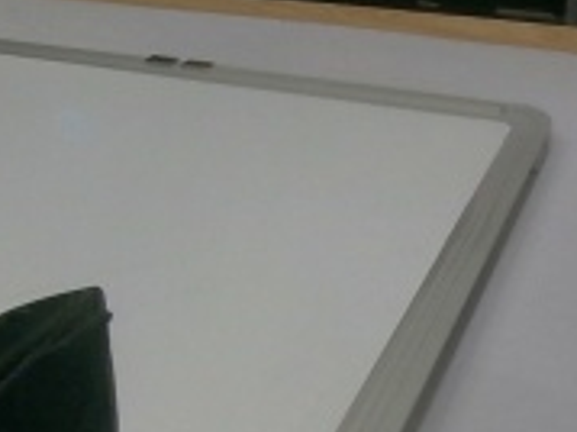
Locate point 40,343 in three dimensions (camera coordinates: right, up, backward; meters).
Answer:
(-0.025, -0.013, -0.073)

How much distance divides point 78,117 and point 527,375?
10.61 inches

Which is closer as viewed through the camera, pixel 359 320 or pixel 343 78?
pixel 359 320

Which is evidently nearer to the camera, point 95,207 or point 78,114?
point 95,207

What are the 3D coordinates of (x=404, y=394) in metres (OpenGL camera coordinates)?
(0.033, -0.051, -0.193)

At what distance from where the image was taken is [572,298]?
0.739 ft

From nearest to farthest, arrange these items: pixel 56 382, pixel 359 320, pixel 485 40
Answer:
pixel 56 382 < pixel 359 320 < pixel 485 40

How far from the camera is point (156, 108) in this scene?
37.6 cm

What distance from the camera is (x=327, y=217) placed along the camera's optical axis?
27.7cm

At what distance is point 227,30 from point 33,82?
0.420 ft

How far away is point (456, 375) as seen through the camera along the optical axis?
0.204m

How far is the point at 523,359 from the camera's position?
0.206 meters

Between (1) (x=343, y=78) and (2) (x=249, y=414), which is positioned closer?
(2) (x=249, y=414)

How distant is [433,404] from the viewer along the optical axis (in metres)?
0.196

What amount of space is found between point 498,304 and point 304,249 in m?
0.074

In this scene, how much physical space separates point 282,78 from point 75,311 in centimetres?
31.8

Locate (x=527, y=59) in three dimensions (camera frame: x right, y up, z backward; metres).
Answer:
(0.138, 0.090, -0.397)

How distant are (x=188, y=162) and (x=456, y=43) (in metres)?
0.197

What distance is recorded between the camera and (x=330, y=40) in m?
0.452

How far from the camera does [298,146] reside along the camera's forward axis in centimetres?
32.6

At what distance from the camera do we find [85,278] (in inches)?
10.45

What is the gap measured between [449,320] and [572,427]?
0.050 meters

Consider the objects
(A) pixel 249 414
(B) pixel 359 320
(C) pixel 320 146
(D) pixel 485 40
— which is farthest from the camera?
(D) pixel 485 40
